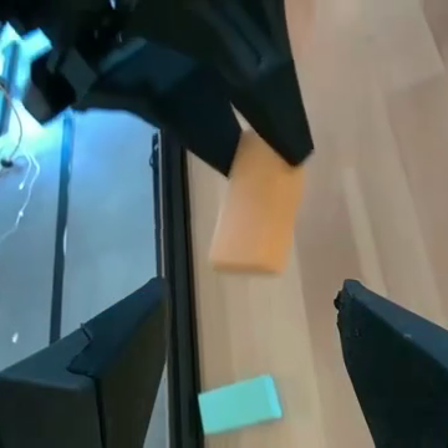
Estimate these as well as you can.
Suppose the image is rotated 180 degrees. Which of the teal block seen at (240, 405) or the orange block seen at (254, 234) would end up nearer the bottom edge? -> The orange block.
Suppose you list the objects from nearest to farthest relative to the camera. Is the orange block seen at (254, 234) listed earlier than the teal block seen at (240, 405)? -> Yes.
